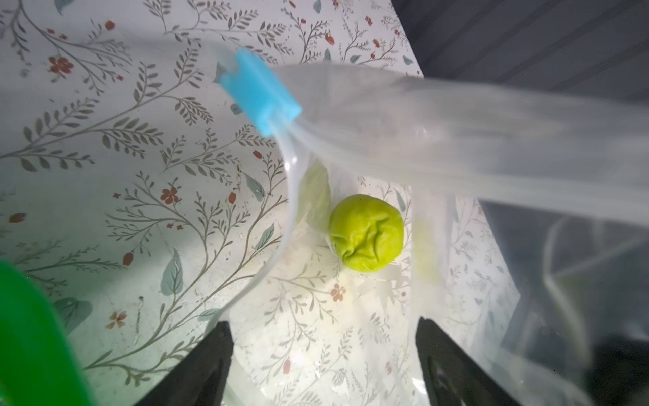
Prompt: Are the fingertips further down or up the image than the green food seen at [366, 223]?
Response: Down

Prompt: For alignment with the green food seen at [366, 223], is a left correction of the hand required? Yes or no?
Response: No

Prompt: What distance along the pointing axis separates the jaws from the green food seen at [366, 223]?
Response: About 10.7 cm

